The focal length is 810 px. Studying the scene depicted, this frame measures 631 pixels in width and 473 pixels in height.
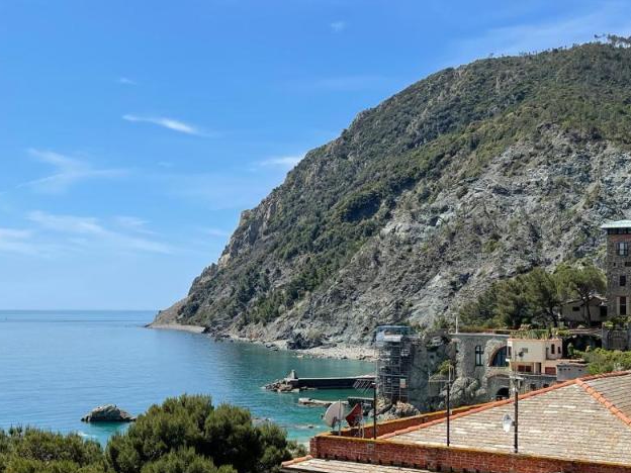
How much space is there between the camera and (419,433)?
16.2 metres

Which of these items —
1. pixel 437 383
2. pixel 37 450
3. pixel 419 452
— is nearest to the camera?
pixel 419 452

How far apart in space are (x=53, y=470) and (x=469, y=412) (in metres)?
14.6

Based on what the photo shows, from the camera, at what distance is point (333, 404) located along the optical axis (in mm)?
16992

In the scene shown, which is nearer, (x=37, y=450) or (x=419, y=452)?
(x=419, y=452)

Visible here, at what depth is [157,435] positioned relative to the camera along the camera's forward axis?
1184 inches

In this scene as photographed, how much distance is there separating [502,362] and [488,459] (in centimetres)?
6313

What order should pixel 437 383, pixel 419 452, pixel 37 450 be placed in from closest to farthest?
pixel 419 452, pixel 37 450, pixel 437 383

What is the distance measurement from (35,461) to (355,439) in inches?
612

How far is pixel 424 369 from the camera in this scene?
79409 mm

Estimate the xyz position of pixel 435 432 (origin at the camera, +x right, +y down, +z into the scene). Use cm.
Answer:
(234, 388, 1604)

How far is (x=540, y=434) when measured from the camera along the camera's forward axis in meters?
14.6

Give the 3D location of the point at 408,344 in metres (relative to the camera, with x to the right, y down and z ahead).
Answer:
(8.76, 10.41, 78.04)

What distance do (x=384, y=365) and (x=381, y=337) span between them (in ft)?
8.95

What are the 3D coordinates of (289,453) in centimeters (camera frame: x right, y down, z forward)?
(-100, 826, 3042)

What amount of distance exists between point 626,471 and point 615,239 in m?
72.8

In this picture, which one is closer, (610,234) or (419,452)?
(419,452)

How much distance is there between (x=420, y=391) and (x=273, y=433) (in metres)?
49.4

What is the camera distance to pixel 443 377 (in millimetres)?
76926

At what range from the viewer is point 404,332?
79.2m

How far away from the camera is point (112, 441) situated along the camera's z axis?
3157 cm

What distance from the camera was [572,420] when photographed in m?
15.0
